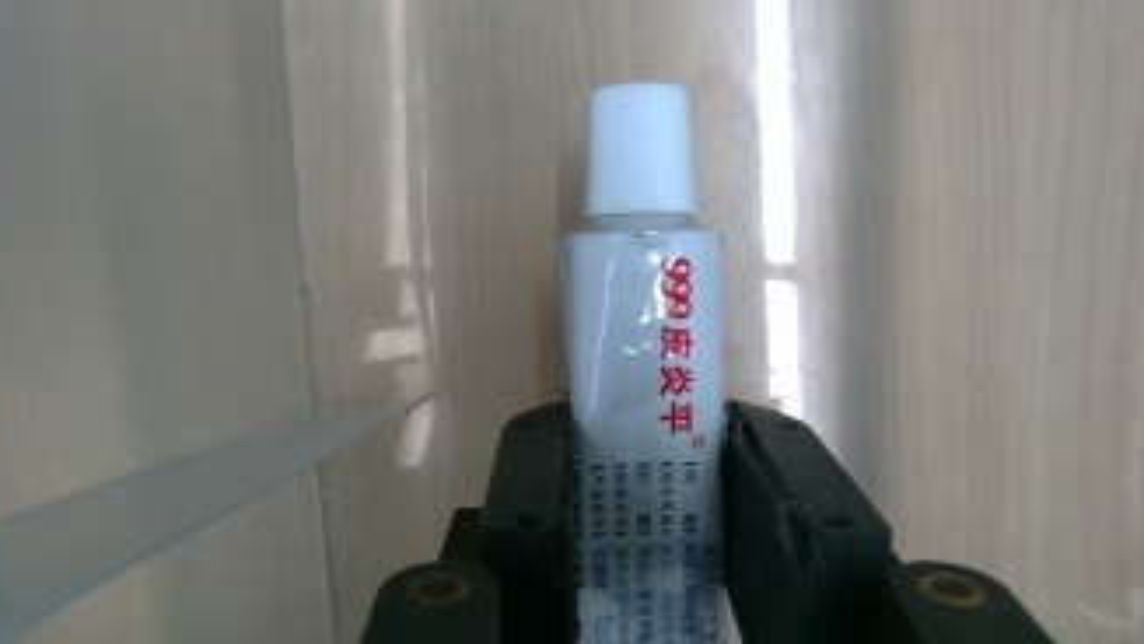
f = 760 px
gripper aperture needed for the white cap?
Just about 1.2 centimeters.
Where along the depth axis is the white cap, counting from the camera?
I'd say 8.5 centimeters.
